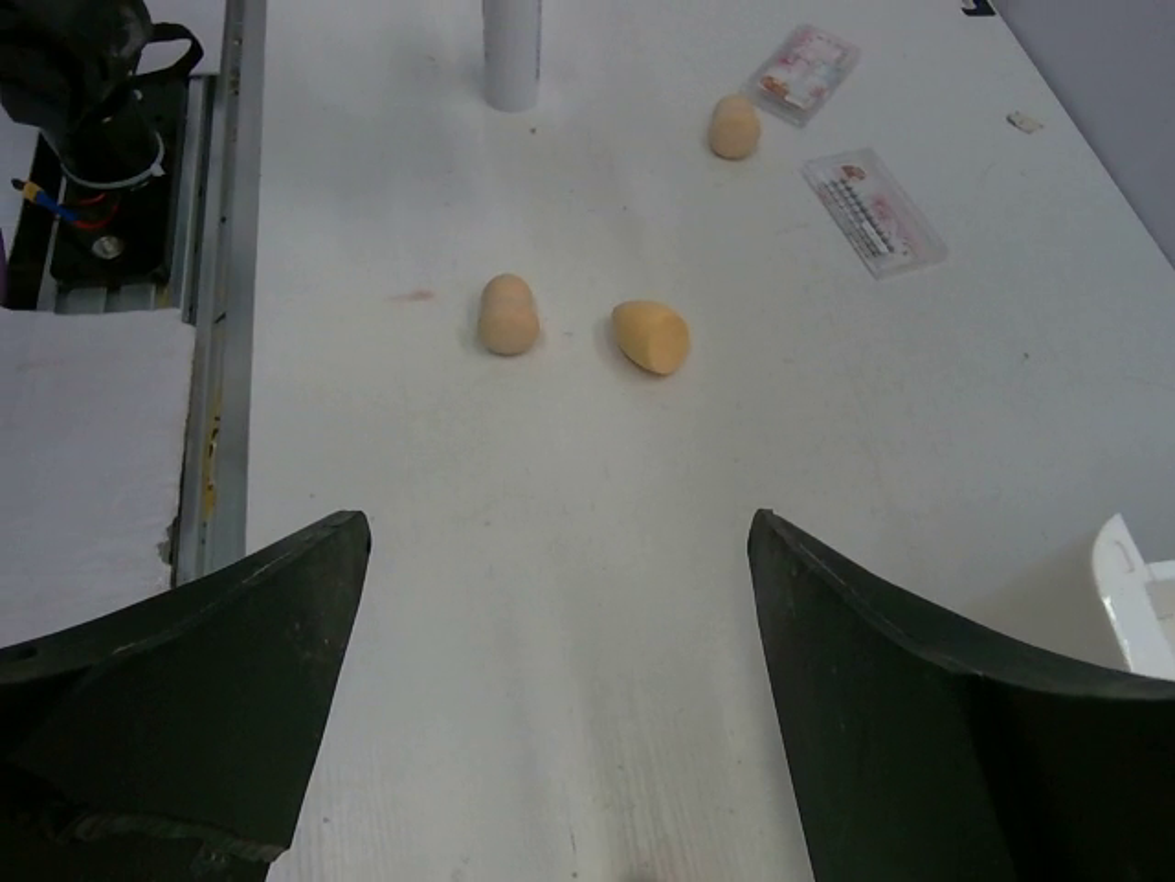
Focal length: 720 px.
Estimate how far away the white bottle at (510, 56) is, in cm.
55.7
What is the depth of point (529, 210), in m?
0.53
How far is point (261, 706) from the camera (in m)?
0.10
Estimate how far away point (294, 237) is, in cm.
50.1
